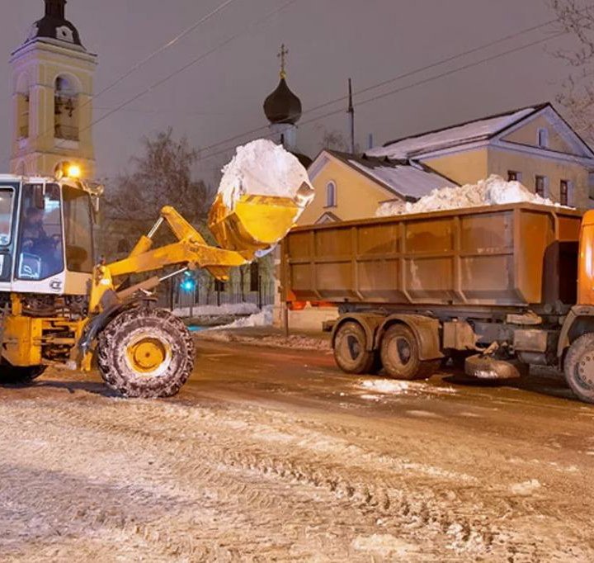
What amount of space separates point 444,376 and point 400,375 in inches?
49.2

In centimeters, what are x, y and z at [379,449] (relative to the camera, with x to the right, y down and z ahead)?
(81, 166, 769)

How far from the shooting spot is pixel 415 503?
19.3ft

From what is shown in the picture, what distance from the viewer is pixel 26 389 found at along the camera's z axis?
39.1 ft

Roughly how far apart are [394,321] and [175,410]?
214 inches

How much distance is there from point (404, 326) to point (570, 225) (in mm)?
3283

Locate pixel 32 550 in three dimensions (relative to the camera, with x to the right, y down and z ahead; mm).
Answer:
(-1649, 1675, 4836)

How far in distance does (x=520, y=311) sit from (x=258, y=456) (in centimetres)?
640

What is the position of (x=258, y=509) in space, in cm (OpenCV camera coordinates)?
(-28, 167, 567)

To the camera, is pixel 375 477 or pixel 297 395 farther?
pixel 297 395

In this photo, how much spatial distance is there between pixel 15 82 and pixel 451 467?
40607mm

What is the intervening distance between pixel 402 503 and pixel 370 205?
23.6 m

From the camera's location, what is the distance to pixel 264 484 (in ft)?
20.9

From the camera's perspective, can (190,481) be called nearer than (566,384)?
Yes

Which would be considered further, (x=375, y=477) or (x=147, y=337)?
(x=147, y=337)

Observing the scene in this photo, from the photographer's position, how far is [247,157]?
1062 cm

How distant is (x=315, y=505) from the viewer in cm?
578

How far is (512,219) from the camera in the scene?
11.9m

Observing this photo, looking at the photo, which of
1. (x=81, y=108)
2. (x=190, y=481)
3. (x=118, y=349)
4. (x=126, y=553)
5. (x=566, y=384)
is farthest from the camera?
(x=81, y=108)

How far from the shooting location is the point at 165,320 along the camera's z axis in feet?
35.2

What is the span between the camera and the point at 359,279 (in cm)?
1472

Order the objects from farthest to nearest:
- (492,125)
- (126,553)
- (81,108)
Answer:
(81,108), (492,125), (126,553)

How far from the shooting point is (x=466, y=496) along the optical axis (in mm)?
6109
